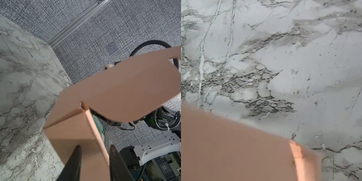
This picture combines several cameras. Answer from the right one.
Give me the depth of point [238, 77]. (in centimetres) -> 35.3 cm
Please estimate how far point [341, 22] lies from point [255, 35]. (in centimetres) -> 12.9 cm
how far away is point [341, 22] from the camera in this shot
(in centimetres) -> 29.9 cm
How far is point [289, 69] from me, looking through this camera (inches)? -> 12.3 in
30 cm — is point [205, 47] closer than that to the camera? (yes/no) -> no
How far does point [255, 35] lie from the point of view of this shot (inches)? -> 14.6 in
